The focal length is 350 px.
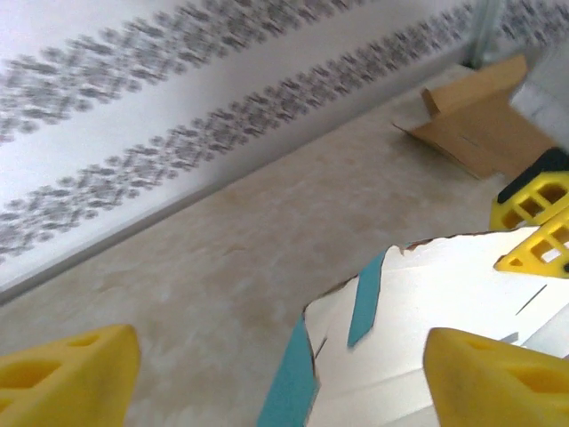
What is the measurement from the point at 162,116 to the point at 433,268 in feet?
1.266

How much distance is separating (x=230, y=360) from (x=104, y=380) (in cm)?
28.9

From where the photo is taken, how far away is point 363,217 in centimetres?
45.4

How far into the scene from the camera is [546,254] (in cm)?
17.5

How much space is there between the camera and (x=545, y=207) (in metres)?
0.170

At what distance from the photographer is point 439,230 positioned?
1.389 ft

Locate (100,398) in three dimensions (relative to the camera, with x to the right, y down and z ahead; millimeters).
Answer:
(-39, 40, 76)

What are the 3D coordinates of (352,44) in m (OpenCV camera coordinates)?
(0.118, -0.276, 0.556)

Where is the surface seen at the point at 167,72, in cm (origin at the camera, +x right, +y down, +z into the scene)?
(-13.5, -17.5, 42.2)

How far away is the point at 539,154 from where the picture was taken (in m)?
0.491

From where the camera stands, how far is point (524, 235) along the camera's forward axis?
0.175m

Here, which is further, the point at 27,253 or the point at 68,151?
the point at 27,253

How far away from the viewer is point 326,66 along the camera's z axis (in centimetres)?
55.3

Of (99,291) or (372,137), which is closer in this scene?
(99,291)

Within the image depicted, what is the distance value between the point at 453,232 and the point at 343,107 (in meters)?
0.309

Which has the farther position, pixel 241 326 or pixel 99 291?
pixel 99 291

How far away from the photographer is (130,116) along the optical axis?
0.425m

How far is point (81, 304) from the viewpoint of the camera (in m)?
0.417

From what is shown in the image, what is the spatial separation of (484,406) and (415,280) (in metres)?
0.116

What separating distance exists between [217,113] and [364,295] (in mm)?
398

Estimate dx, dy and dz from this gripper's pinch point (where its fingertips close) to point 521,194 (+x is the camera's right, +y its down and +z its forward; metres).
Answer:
(0.123, -0.046, 0.083)

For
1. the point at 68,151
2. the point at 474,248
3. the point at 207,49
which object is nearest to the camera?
the point at 474,248

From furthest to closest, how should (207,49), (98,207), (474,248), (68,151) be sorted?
(98,207)
(207,49)
(68,151)
(474,248)

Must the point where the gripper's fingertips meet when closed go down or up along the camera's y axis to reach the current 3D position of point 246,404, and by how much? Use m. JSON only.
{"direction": "down", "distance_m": 0.136}

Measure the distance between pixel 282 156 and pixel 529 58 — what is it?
523 millimetres

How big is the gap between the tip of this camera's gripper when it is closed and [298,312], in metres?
0.289

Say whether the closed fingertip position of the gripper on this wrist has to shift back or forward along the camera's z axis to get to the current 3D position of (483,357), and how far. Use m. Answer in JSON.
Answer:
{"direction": "back", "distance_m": 0.021}
